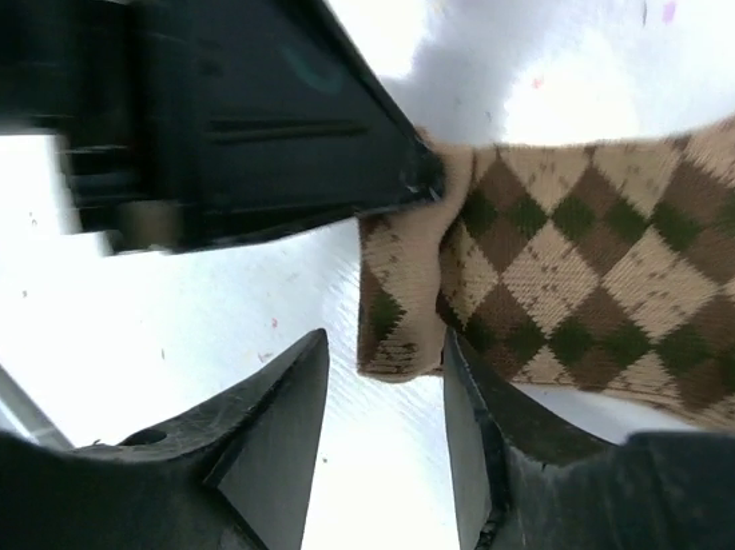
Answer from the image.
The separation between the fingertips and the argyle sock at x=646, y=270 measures 3 inches.
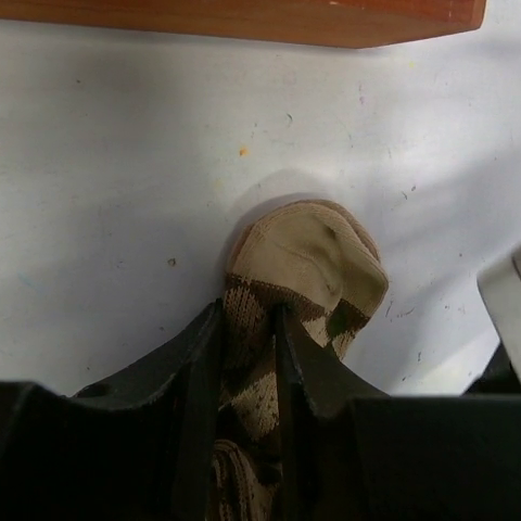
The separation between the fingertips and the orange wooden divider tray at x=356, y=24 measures 4 inches.
